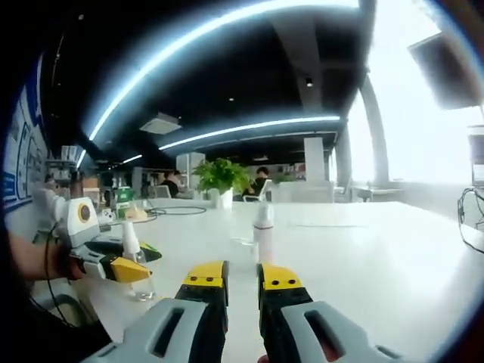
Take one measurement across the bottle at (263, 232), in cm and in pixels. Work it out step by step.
True size ≈ 3.1 cm
Edges: (253, 232), (272, 232)
Apparent size = 272 - 253 = 19 px
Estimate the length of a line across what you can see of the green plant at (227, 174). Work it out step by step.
True size ≈ 28.6 cm
Edges: (200, 179), (247, 172)
Apparent size = √((247 - 200)² + (179 - 172)²) = 48 px
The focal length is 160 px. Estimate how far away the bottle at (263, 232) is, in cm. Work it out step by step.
Depth = focal length × true size / apparent size = 160 × 3.1 / 19 = 26.1 cm
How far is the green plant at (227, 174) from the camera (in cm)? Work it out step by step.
Depth = focal length × true size / apparent size = 160 × 28.6 / 48 = 95.3 cm
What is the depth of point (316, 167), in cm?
499.4
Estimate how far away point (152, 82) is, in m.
2.044
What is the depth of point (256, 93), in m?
2.841
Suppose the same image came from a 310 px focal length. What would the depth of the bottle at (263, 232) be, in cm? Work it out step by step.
Depth = focal length × true size / apparent size = 310 × 3.1 / 19 = 50.6 cm
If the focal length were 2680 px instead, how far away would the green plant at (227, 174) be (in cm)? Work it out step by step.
Depth = focal length × true size / apparent size = 2680 × 28.6 / 48 = 1596.8 cm
